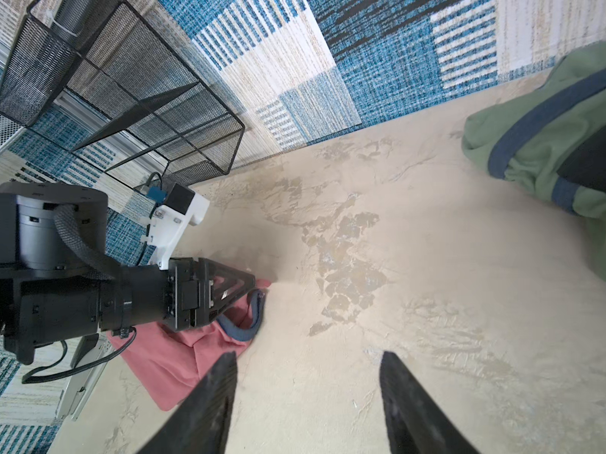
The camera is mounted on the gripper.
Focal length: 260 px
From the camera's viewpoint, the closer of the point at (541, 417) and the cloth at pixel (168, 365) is the point at (541, 417).
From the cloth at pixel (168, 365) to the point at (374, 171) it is 404 mm.
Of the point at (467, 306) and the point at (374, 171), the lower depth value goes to the point at (467, 306).
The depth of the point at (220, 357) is 89 mm.
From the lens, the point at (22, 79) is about 394 mm away.
